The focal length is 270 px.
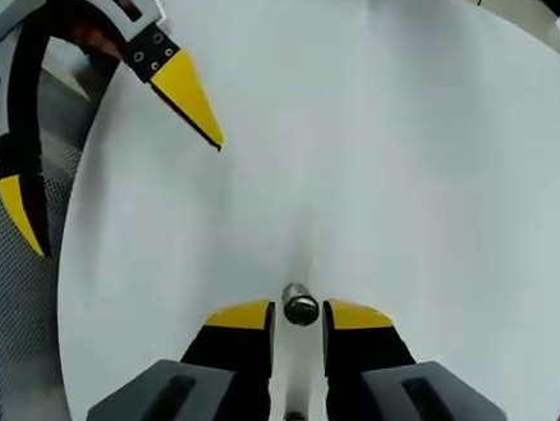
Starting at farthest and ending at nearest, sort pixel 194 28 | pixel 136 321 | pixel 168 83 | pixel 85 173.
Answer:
pixel 194 28 > pixel 85 173 > pixel 136 321 > pixel 168 83

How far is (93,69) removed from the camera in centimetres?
20.6

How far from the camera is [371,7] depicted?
228mm

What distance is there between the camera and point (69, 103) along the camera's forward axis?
18.1cm

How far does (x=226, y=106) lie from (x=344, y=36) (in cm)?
13.4

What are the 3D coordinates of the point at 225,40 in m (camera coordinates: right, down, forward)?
(-0.051, -0.154, 0.210)

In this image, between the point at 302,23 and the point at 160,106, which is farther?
the point at 302,23

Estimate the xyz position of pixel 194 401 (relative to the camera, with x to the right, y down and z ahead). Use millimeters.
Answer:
(-19, 43, 48)

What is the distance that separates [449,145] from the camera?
190mm

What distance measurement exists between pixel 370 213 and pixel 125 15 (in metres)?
0.188

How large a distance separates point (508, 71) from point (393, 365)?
36.8 cm

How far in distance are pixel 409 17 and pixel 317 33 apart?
127mm

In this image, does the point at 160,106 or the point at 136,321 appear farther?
the point at 160,106

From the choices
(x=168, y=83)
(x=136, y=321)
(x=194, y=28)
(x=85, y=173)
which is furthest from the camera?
(x=194, y=28)

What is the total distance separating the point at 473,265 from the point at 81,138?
350mm

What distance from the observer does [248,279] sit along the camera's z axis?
16.6 cm

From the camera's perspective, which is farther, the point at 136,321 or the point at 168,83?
the point at 136,321

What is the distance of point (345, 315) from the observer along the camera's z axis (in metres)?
0.095

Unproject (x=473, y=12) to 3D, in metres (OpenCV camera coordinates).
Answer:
(0.286, -0.285, 0.240)

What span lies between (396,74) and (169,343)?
278 millimetres

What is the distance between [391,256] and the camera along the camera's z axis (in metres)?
0.170

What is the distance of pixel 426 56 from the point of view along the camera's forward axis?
0.212 meters

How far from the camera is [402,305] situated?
16.2 cm
